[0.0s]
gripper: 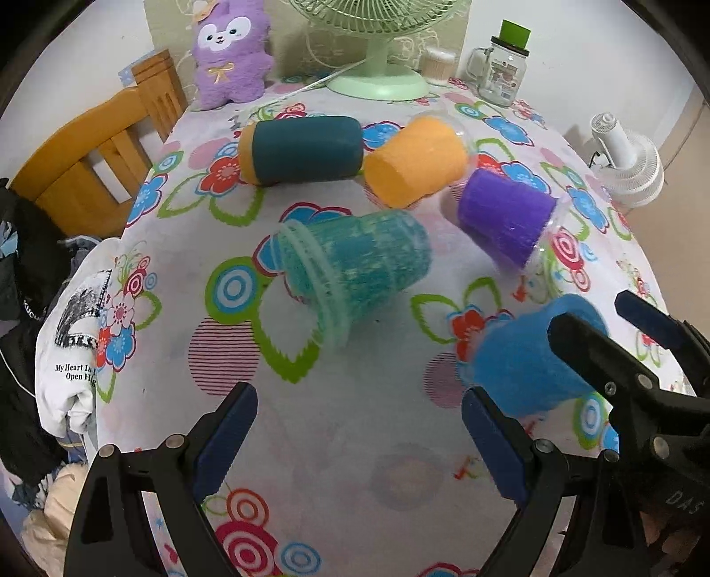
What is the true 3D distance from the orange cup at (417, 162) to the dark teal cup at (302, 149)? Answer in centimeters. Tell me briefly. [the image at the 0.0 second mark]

Estimated: 9.7 cm.

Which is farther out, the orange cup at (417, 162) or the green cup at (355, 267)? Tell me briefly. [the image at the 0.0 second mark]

The orange cup, I'd say.

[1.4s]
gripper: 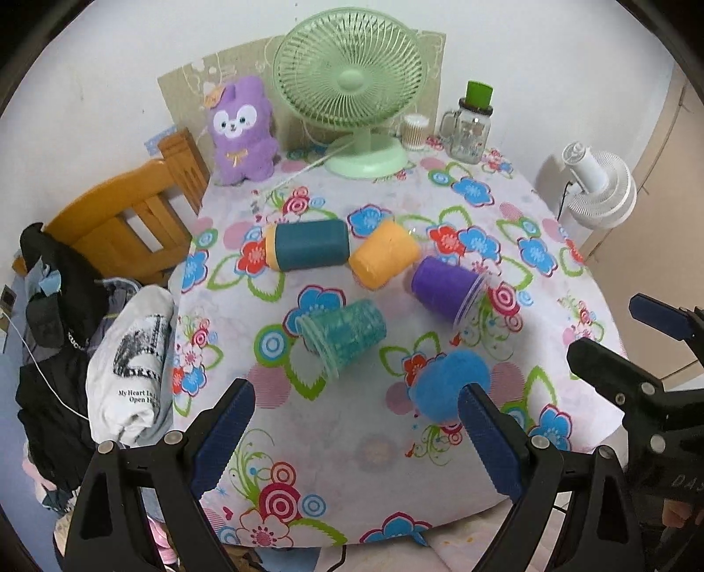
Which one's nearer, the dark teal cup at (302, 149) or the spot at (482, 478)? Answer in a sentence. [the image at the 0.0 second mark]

That's the spot at (482, 478).

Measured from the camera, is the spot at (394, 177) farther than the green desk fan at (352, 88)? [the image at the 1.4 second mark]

Yes

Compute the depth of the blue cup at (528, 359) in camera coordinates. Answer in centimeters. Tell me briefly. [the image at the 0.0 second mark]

About 11.4 cm.

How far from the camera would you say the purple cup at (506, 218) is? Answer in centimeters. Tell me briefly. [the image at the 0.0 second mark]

Looks like 17.2 cm.

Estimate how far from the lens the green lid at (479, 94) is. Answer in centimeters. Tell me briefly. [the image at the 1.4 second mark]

36.1 cm or so.

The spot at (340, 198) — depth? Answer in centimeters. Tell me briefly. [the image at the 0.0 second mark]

Approximately 23.2 cm.

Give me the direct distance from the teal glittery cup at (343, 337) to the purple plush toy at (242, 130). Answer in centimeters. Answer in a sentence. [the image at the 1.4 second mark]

I get 43.4 cm.

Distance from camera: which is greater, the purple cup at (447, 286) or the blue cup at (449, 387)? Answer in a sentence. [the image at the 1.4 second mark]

It's the purple cup.

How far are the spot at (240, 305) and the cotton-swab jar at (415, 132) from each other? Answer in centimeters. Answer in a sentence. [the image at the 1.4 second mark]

It's about 49.1 cm.

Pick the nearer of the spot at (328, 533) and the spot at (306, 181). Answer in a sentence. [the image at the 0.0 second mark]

The spot at (328, 533) is closer to the camera.

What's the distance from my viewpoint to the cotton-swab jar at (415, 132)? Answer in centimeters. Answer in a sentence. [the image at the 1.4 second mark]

The camera is 48.6 cm from the cotton-swab jar at (415, 132).

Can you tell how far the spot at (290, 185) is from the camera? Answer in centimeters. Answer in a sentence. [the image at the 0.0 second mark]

The depth is 23.8 cm.

